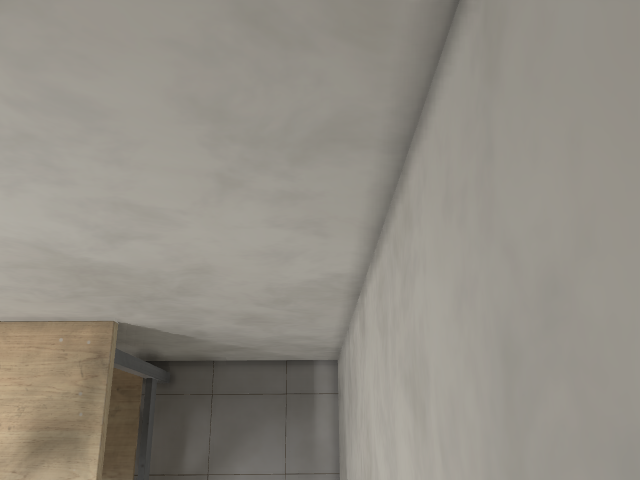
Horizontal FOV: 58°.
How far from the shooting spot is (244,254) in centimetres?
101.0

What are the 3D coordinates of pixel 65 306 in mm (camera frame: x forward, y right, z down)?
(1397, -621, 162)

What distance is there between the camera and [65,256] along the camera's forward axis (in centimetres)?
101.3

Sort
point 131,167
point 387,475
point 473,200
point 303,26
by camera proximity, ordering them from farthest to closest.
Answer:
point 387,475 > point 131,167 > point 303,26 > point 473,200

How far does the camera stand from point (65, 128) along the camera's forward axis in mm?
595

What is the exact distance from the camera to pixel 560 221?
0.254 m

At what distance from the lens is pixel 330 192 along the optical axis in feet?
2.482

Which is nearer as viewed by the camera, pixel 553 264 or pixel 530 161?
pixel 553 264

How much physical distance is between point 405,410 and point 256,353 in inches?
62.62

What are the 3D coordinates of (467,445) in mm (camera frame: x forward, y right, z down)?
(406, 105, 146)

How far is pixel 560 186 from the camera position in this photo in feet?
0.832

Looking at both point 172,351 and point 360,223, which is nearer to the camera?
point 360,223

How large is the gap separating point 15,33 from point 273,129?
0.246 metres

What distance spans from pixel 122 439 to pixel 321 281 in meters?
1.295

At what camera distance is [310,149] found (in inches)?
25.31

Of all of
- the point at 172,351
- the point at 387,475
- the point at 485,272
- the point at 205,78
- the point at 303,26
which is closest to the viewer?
the point at 485,272

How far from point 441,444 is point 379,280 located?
1.488 ft

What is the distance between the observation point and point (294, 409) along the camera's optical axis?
92.23 inches

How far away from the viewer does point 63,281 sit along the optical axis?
3.854 feet

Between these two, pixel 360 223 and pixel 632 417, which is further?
pixel 360 223

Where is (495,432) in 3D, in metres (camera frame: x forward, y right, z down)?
(0.344, 0.105, 0.116)

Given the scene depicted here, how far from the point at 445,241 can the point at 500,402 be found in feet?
0.542

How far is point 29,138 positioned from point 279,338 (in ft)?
4.414
